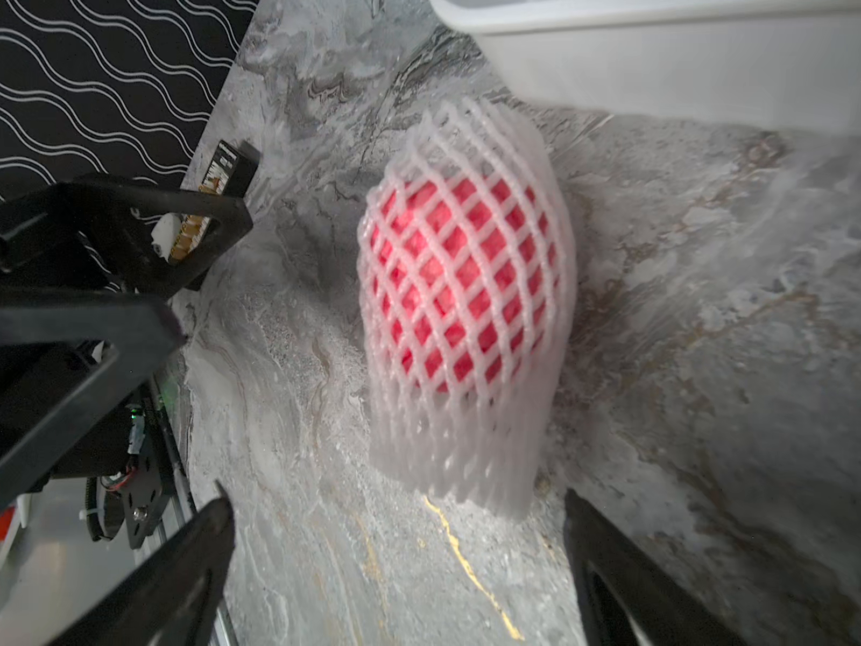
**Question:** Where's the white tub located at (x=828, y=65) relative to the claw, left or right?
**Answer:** right

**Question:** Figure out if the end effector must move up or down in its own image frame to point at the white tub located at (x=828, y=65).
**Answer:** up

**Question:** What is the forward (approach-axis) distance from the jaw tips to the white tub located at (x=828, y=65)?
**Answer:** 39mm

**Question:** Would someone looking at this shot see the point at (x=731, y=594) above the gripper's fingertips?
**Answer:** no

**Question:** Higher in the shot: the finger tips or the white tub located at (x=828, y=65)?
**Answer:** the white tub located at (x=828, y=65)

